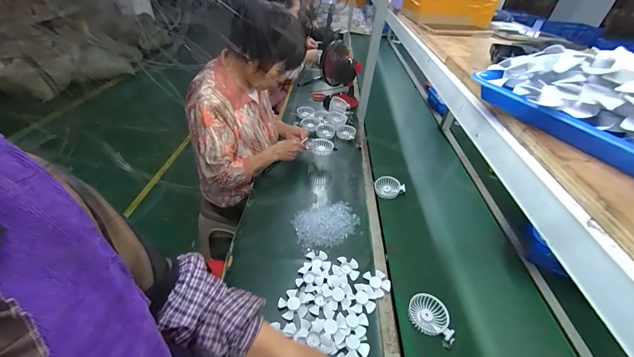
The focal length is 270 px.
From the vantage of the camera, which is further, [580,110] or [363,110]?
[363,110]

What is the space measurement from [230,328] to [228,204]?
0.754m

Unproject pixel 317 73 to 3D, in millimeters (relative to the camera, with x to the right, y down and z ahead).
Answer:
(2, -881, 2245)

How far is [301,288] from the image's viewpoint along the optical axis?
27.91 inches

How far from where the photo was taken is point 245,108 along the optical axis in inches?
36.96

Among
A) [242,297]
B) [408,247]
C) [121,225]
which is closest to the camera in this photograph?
[121,225]

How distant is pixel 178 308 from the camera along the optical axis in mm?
369

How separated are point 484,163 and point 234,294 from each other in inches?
50.21

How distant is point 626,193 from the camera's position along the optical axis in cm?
22.6

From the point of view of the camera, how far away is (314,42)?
2300 mm

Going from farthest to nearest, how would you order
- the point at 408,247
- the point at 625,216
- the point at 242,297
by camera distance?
1. the point at 408,247
2. the point at 242,297
3. the point at 625,216

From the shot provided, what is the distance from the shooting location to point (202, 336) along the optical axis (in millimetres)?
373

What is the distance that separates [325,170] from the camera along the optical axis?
1120 millimetres

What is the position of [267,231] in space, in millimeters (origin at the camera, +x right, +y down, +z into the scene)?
(-159, 170, 865)

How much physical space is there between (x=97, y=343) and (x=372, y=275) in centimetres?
64.4

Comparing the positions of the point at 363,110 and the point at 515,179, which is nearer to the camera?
the point at 515,179

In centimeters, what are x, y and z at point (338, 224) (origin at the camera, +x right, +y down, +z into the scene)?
(7.1, 14.8, 87.1)

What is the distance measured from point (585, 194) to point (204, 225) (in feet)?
4.299

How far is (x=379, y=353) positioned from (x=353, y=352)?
0.198 feet

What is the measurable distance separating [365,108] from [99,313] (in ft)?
6.954

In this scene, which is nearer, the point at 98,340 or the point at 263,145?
the point at 98,340

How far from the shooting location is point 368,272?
749mm

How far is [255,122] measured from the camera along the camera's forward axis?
0.993 meters
